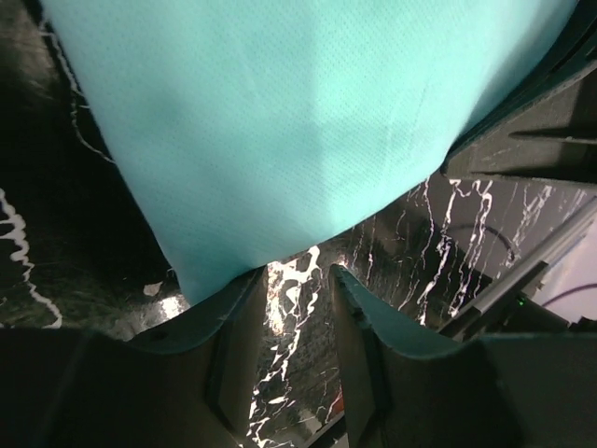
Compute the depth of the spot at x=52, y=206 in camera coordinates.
0.093 m

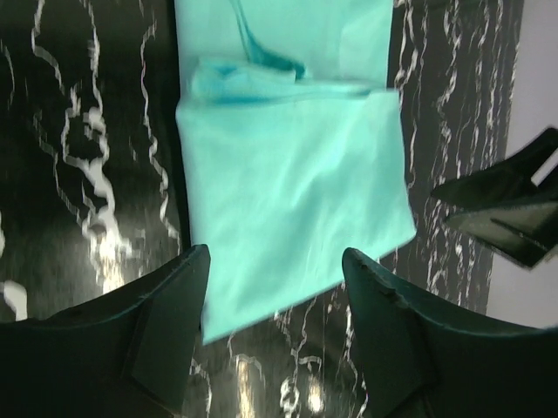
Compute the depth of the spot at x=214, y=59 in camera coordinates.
0.202 m

